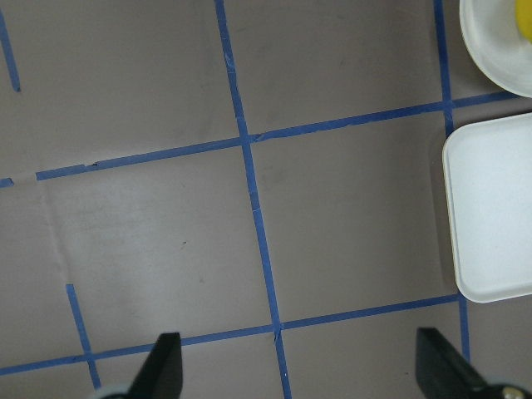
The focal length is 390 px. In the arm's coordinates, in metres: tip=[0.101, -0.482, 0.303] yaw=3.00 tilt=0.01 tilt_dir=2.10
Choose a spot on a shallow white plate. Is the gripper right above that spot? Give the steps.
Shallow white plate: pixel (486, 154)
Going straight down, the gripper lands at: (276, 217)
Offset right in the picture: about 0.248 m
Offset up in the picture: about 0.070 m
Picture right, in the arm's axes = (cos(yaw), sin(yaw)) = (cos(3.00), sin(3.00)) = (-0.990, 0.141)
Picture up, in the arm's axes = (-sin(yaw), cos(yaw)) = (-0.141, -0.990)
Move = offset right * picture right + offset up * picture up = 0.248 * (-0.990, 0.141) + 0.070 * (-0.141, -0.990) = (-0.255, -0.034) m
Target = tip + move = (0.101, -0.482) + (-0.255, -0.034) = (-0.154, -0.516) m
Distance to move = sqrt((-0.255)^2 + (-0.034)^2) = 0.257 m
Lined up (within 0.02 m)? 0.257 >= 0.02, so no
